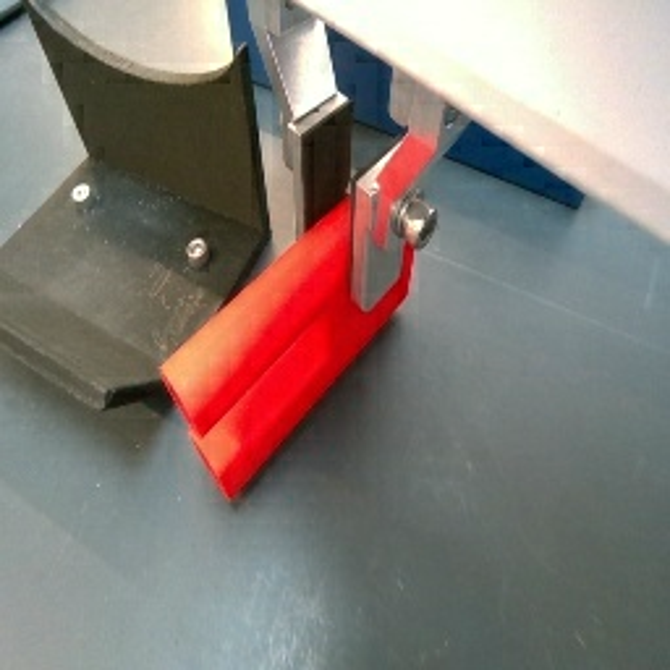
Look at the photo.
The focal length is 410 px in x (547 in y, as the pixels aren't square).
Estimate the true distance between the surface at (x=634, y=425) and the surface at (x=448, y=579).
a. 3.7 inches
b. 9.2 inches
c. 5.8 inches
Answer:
a
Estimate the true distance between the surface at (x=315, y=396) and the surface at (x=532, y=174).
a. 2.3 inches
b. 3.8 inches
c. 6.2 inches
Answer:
c
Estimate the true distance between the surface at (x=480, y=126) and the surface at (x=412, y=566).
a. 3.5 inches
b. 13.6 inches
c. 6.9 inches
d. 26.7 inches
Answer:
c
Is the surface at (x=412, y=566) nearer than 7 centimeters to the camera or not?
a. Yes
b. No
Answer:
b
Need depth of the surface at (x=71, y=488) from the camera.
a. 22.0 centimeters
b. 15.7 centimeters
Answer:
b
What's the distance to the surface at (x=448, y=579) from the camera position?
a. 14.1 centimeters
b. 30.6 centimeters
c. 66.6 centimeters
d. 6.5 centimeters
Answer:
a
